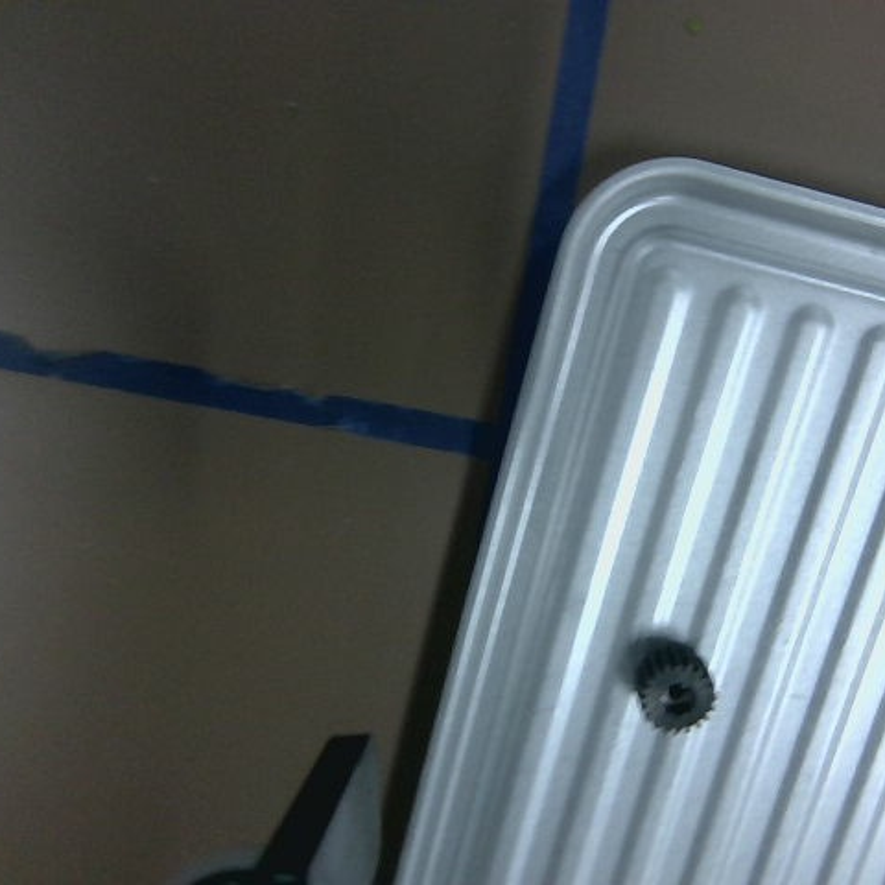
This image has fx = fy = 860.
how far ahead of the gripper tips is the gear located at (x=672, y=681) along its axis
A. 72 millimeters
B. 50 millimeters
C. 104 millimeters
A
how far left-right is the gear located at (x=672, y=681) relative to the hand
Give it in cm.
1.6 centimeters to the right.
